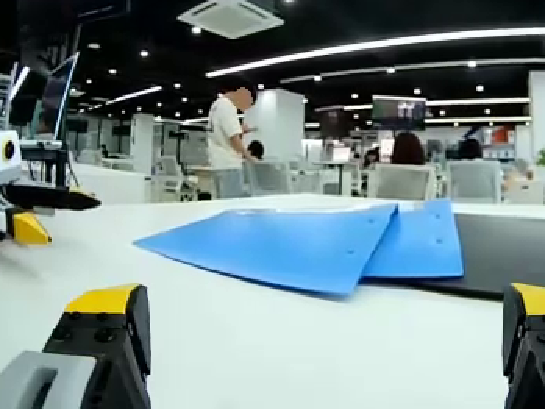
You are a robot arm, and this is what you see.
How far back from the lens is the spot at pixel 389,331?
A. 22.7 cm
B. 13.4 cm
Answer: A.
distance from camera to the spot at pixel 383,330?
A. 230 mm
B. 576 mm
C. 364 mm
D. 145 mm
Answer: A.
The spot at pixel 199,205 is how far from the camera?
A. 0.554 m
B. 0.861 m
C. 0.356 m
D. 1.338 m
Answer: B.
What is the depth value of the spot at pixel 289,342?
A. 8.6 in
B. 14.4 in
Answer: A.
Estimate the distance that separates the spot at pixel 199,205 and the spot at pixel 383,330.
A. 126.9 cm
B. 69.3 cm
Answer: B.
